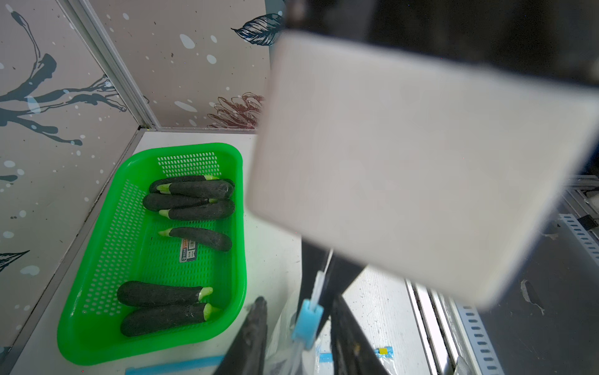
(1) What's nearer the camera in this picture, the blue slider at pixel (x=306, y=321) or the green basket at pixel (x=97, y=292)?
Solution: blue slider
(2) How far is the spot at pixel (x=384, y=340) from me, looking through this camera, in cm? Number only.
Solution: 38.9
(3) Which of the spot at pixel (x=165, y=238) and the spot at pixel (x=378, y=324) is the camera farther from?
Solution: spot at pixel (x=165, y=238)
